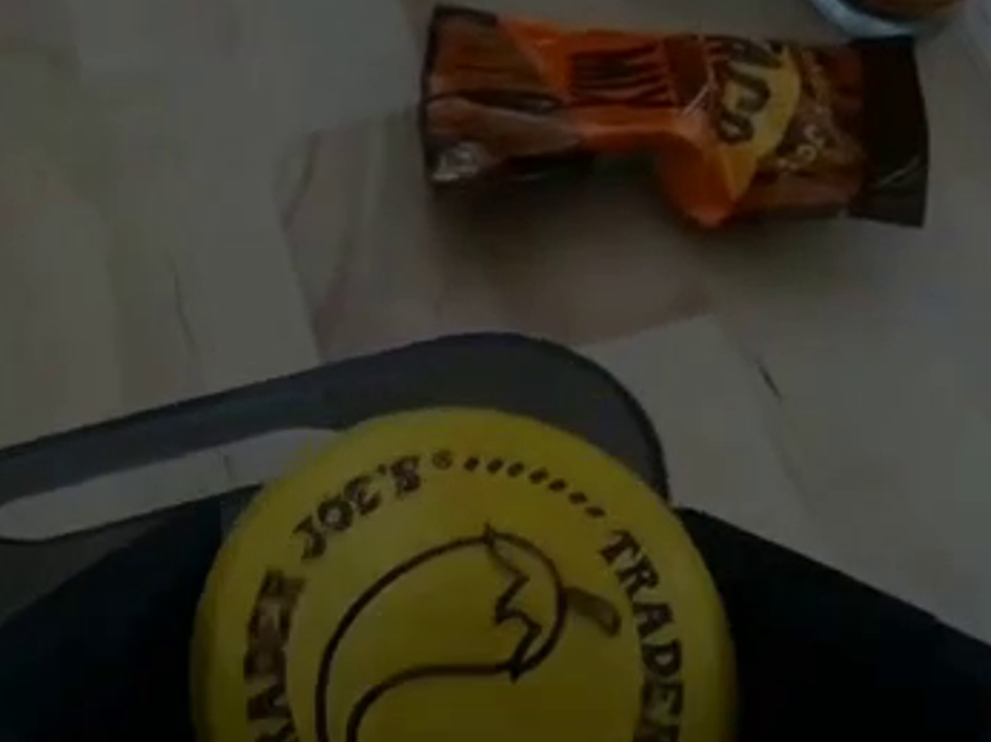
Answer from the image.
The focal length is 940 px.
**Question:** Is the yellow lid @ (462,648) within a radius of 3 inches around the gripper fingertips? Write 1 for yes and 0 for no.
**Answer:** 1

